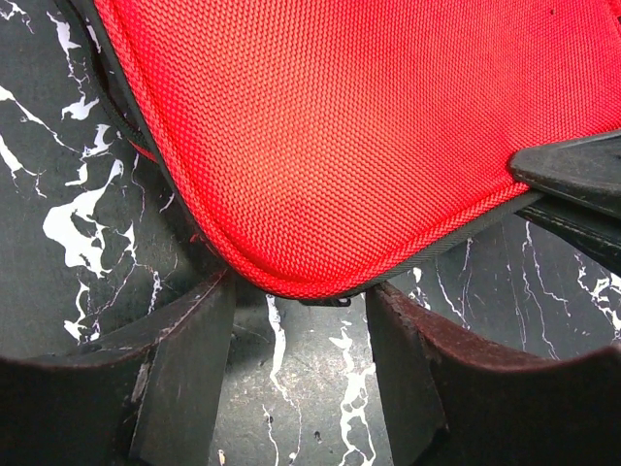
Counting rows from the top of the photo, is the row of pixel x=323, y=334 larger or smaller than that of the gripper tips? The row number is larger for pixel x=323, y=334.
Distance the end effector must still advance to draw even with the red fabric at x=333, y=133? 2 centimeters more.
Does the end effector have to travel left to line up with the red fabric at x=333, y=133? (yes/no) No
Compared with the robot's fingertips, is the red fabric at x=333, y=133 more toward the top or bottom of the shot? The red fabric at x=333, y=133 is nearer the top of the shot than the robot's fingertips.
